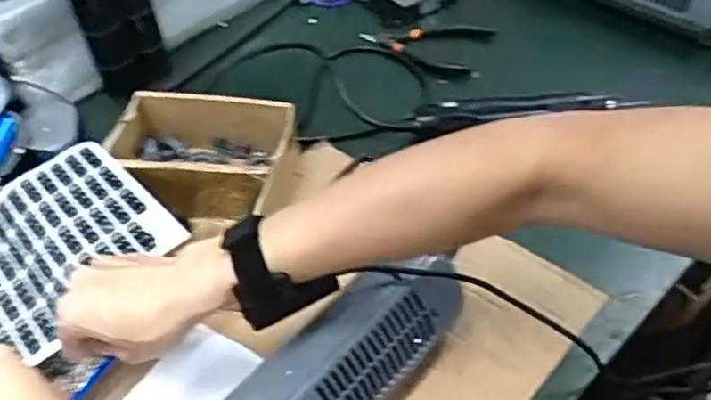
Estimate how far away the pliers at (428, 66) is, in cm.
84.6
